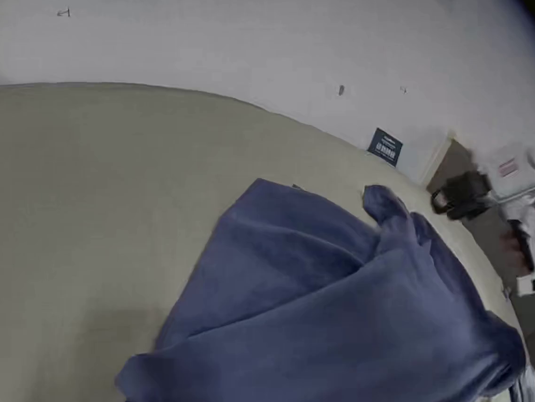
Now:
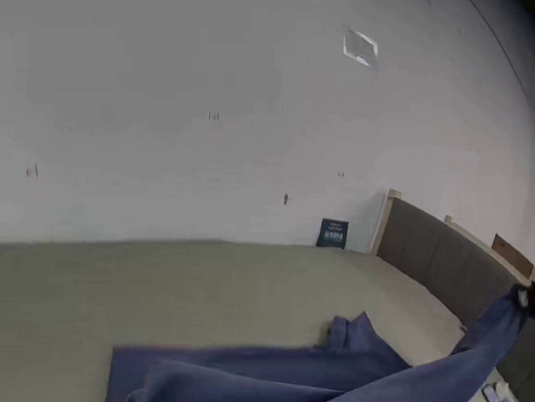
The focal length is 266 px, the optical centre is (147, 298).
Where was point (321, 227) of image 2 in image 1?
[374, 136]
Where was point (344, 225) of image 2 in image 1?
[398, 144]
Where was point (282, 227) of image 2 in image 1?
[331, 118]
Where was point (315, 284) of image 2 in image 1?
[365, 167]
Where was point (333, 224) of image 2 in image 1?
[387, 138]
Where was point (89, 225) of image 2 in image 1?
[117, 69]
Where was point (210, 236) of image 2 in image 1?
[251, 104]
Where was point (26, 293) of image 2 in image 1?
[32, 102]
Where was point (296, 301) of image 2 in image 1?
[345, 166]
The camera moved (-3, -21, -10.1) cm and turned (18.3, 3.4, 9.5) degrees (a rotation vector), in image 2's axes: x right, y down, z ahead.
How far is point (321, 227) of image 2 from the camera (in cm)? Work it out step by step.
In image 1: (374, 136)
Lens distortion: too large to triangulate
Depth by eye ≈ 100.1 cm
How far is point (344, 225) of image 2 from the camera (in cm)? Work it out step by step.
In image 1: (398, 144)
Lens distortion: too large to triangulate
Depth by eye ≈ 99.2 cm
